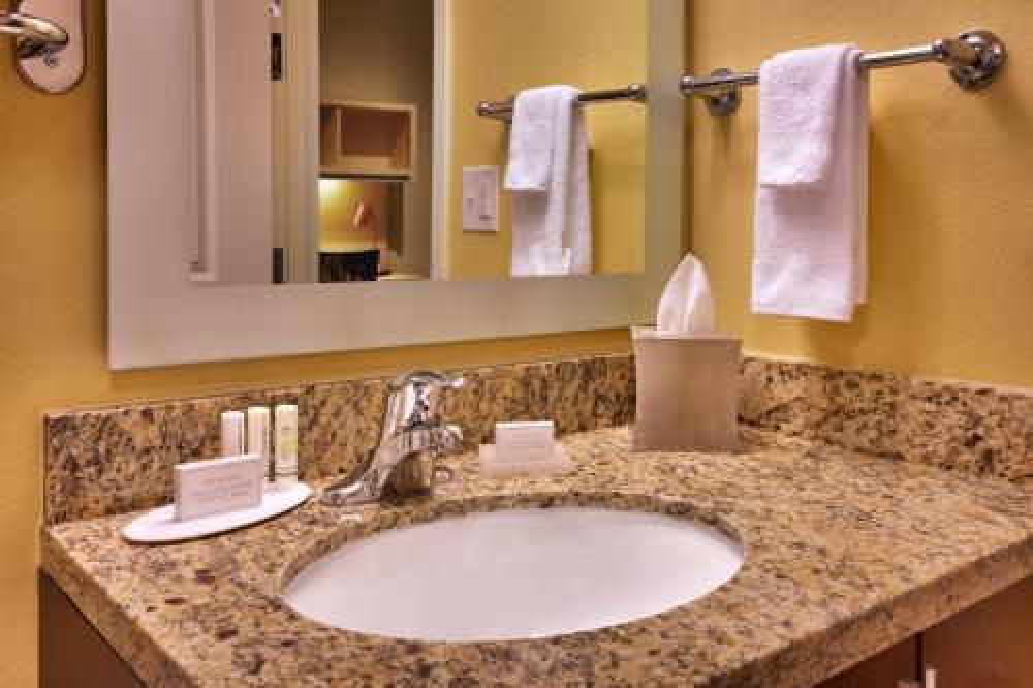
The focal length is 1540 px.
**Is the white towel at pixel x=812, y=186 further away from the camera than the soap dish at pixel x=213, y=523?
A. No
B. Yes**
B.

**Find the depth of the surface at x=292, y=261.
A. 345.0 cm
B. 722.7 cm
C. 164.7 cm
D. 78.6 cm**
C.

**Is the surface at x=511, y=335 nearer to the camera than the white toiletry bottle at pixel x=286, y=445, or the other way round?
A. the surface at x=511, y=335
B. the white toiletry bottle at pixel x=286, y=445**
B.

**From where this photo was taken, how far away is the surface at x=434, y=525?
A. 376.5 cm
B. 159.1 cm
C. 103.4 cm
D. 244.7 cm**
B.

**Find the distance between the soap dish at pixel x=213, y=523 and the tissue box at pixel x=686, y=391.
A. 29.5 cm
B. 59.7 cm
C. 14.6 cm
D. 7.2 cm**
B.

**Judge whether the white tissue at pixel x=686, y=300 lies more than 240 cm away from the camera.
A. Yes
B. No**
B.

